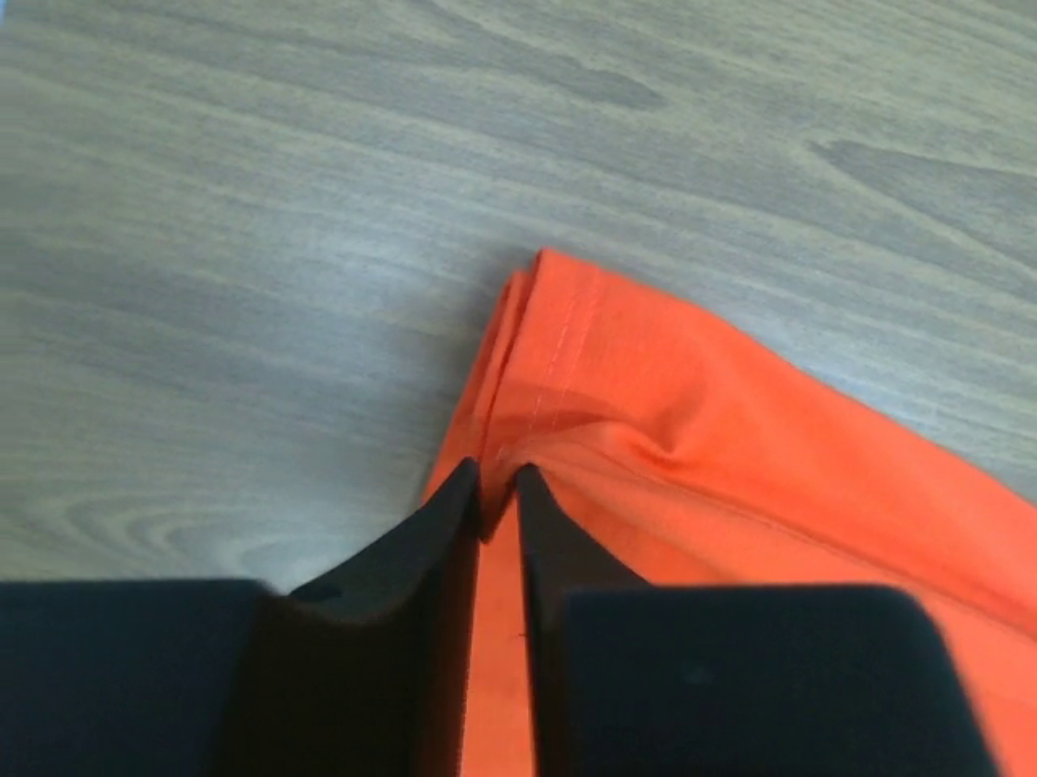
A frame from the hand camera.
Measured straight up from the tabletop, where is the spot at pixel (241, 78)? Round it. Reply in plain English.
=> Relative to the tabletop, the height of the spot at pixel (241, 78) is 0 cm.
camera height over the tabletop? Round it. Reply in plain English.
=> The lens's height over the tabletop is 19 cm.
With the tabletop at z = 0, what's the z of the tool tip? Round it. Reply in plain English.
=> The tool tip's height over the tabletop is 4 cm.
